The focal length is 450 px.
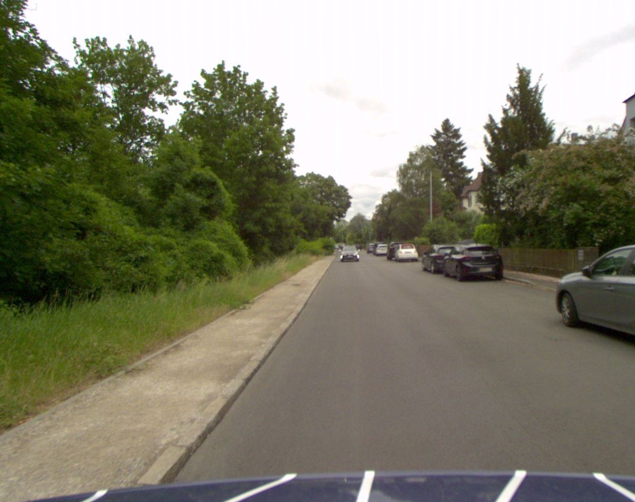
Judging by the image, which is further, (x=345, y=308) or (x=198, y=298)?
(x=345, y=308)

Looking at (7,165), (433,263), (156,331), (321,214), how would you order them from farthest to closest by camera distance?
(321,214) > (433,263) > (7,165) > (156,331)

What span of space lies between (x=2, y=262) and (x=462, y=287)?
1215cm

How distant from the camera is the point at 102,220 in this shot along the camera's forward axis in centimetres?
1298

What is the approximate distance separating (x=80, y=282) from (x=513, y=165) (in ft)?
55.6

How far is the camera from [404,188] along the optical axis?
69634 mm

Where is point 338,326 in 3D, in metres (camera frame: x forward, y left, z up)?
(9.30, -0.50, -1.57)

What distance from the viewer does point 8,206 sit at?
25.1 ft

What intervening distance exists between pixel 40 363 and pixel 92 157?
55.2ft

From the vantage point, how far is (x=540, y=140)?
61.2 ft

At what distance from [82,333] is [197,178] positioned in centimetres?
1444

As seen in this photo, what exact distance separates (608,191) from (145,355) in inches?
534

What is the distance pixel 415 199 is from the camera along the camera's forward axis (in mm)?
66619

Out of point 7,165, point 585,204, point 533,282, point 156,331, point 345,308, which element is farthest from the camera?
point 533,282

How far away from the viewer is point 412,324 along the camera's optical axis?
8737 millimetres

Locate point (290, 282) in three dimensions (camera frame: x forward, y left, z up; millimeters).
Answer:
(19749, 1045, -1382)

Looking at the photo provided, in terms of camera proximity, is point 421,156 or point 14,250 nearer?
point 14,250

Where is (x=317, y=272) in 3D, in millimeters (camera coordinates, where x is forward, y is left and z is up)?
(25754, -176, -1232)

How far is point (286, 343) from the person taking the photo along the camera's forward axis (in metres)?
7.99

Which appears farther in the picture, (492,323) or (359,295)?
(359,295)

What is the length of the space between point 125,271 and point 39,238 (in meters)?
2.99

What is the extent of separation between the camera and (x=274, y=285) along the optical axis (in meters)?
16.4

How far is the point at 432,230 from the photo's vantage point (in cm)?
3697
